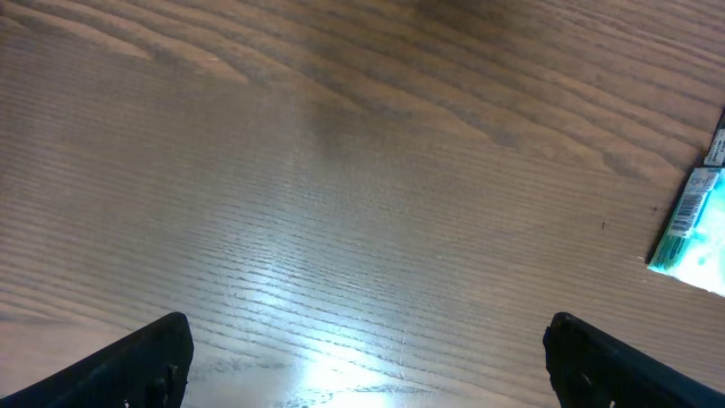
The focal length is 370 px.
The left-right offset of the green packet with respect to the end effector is twenty-one centimetres right.
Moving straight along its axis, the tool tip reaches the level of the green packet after twelve centimetres.
